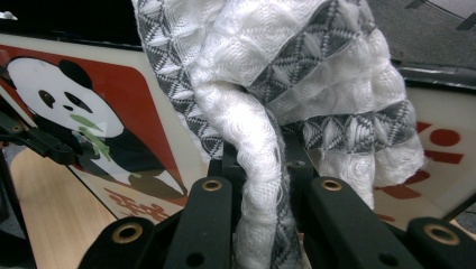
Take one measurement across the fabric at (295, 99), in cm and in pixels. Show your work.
Actual size ≈ 6.6 cm
Endpoints: (197, 142), (389, 59)
Size in pixels = √((389 − 197)² + (142 − 59)²) = 209 px
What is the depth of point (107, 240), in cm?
5.4
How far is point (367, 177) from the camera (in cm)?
8.0
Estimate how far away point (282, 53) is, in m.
0.066
